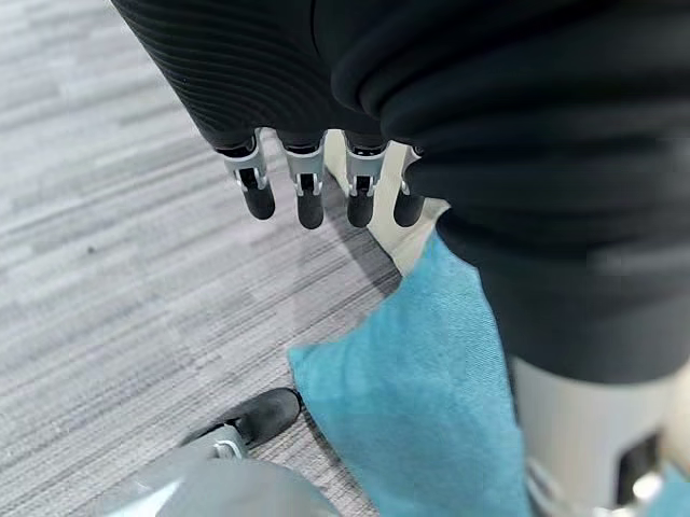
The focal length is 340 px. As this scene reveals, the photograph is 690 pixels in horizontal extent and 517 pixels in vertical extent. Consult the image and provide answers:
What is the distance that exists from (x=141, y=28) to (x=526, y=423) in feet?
0.375

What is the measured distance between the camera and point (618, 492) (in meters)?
0.063

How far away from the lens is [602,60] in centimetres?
4.1

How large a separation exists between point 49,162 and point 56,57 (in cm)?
30.9

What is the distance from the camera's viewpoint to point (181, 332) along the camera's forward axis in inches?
22.76

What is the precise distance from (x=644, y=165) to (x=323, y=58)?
5.7 centimetres

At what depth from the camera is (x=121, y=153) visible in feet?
2.273

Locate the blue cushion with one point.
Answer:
[421, 400]

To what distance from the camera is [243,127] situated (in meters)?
0.099

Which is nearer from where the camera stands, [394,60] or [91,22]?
[394,60]

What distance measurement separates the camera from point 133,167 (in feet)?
2.245

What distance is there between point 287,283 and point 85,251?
35.7cm

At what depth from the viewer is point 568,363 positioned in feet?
0.190

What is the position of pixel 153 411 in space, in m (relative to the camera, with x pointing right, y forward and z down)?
(-0.311, 0.529, 0.210)

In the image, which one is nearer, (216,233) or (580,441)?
(580,441)

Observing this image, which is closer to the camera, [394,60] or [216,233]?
[394,60]

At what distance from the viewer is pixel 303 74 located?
0.255 feet

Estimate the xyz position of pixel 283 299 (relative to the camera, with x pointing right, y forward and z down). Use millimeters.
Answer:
(-130, 632, 42)
